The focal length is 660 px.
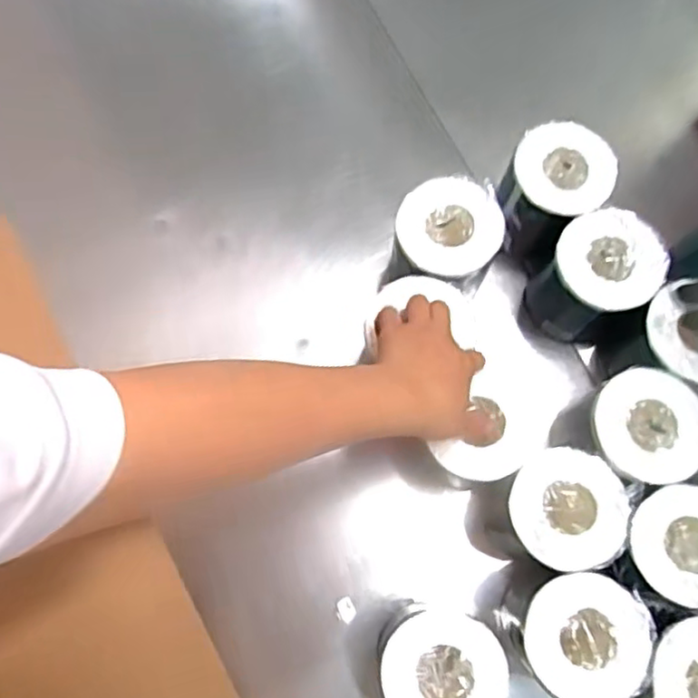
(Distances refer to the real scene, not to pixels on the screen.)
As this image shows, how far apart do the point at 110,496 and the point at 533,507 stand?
348 mm

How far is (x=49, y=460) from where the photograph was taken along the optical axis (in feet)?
0.77

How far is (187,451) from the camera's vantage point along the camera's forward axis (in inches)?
11.68

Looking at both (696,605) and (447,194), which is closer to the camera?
(696,605)

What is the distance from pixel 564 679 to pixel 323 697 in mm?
416

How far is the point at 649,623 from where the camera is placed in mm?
496

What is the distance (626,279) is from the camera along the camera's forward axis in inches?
22.54

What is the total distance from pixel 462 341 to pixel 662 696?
11.77 inches

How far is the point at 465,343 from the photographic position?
1.758 ft

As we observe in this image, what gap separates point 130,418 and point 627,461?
0.41 m

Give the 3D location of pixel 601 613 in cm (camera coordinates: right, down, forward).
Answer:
(19.2, 20.1, 50.0)

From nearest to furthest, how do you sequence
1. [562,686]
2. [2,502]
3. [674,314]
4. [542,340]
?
[2,502] → [562,686] → [674,314] → [542,340]

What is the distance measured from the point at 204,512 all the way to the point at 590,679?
0.36 m

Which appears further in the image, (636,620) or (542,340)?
(542,340)

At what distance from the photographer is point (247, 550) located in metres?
0.63

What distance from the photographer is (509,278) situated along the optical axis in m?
0.69

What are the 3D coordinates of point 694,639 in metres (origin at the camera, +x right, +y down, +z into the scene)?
(0.258, 0.217, 0.492)

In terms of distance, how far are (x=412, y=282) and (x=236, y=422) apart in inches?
11.97

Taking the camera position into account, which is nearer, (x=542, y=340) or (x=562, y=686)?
(x=562, y=686)

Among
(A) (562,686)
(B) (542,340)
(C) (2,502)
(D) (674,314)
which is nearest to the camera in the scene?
(C) (2,502)

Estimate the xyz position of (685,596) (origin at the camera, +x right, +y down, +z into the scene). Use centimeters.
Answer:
(25.5, 18.8, 49.8)

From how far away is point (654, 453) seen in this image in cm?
53.1

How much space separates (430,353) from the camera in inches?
19.09
